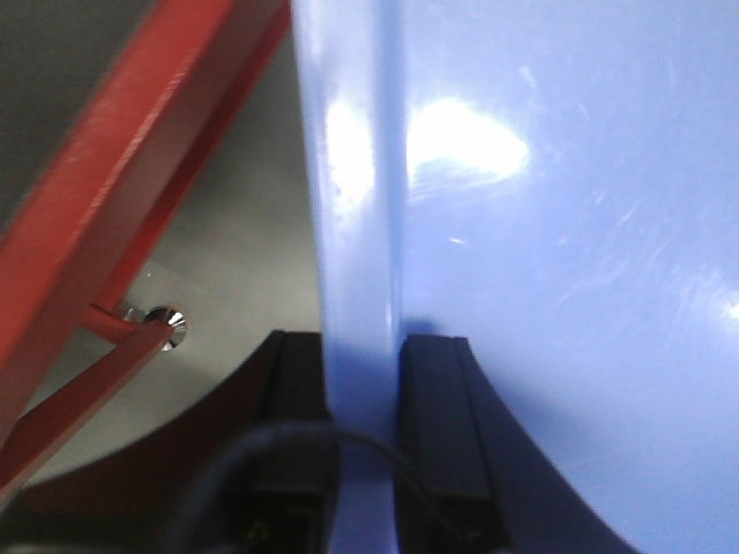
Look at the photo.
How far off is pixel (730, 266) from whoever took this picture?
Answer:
Approximately 13.1 cm
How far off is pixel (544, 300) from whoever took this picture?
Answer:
Approximately 12.6 cm
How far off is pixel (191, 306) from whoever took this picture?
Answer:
Approximately 108.3 cm
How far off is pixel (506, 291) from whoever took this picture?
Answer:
Approximately 12.4 cm
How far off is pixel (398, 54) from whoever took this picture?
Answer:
Approximately 11.6 cm
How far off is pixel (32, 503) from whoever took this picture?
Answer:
Approximately 6.3 cm
